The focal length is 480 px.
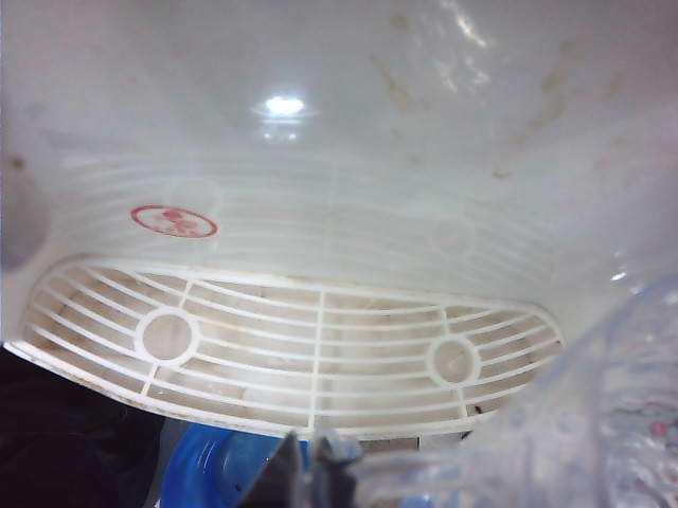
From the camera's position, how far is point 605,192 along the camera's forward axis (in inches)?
4.55

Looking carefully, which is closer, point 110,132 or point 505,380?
point 110,132

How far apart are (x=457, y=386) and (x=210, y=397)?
0.103 metres

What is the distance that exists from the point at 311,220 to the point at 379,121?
0.056 metres

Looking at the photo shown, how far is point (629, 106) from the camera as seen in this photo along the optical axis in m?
0.086

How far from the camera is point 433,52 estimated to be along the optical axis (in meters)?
0.077

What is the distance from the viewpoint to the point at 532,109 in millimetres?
89

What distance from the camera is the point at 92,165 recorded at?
12.4 cm

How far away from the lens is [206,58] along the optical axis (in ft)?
0.273

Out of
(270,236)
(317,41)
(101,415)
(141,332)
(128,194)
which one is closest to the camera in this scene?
(317,41)

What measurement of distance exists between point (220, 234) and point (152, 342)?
6.3cm

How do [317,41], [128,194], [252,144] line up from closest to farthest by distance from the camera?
1. [317,41]
2. [252,144]
3. [128,194]

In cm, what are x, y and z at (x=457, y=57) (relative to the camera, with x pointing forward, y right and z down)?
(7.8, 1.8, -3.2)

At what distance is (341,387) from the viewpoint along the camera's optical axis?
7.96 inches

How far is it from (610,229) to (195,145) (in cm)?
11.3

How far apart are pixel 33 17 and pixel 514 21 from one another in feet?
0.246

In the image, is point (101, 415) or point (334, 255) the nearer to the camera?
point (334, 255)

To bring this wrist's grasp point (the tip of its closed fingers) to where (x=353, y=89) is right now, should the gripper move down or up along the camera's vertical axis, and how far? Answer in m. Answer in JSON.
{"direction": "up", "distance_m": 0.068}

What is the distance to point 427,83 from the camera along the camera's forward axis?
84 mm

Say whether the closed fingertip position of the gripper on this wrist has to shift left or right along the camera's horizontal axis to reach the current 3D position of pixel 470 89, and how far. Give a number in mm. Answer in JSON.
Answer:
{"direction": "right", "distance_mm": 31}

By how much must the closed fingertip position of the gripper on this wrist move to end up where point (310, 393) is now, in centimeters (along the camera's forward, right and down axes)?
(10.4, -0.6, 1.9)

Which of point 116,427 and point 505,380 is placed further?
point 116,427

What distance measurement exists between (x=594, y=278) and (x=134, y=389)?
178 millimetres

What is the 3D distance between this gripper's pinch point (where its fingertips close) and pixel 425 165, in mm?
67

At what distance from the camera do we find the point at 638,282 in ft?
0.570

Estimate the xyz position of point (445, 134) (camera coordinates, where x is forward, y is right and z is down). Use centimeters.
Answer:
(9.9, 2.0, -2.5)

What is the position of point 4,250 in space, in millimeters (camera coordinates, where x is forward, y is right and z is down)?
(156, -111, -2)
